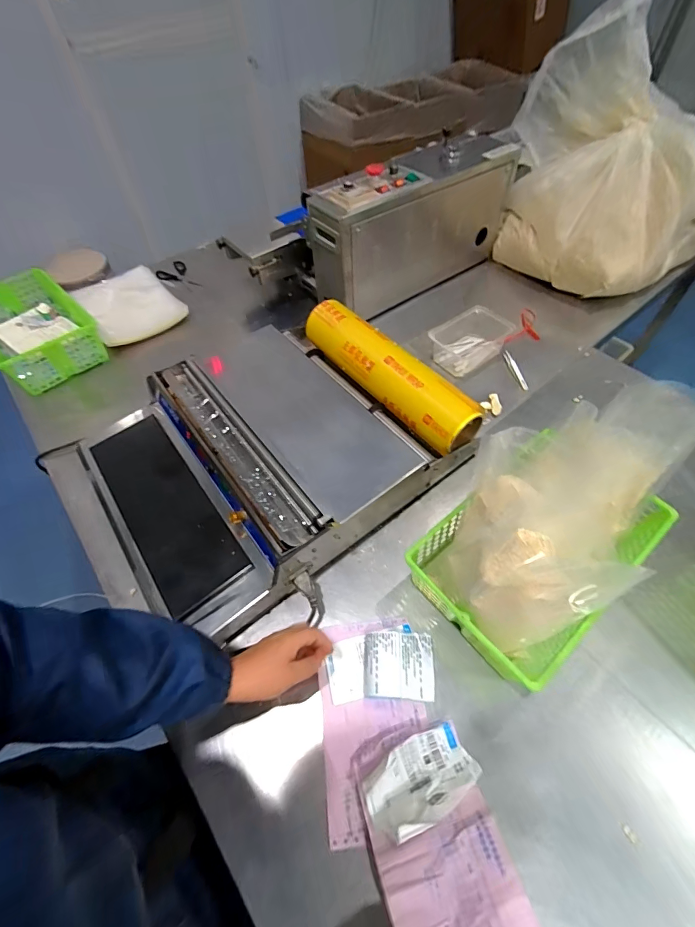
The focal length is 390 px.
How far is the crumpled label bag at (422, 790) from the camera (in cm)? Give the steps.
Opposite edges: (370, 820), (466, 750)
Real size ≈ 14.1 cm
Apparent size = sqrt((466 - 370)^2 + (820 - 750)^2) = 119 px
Depth = focal length * real size / apparent size = 390 * 14.1 / 119 = 46.2 cm
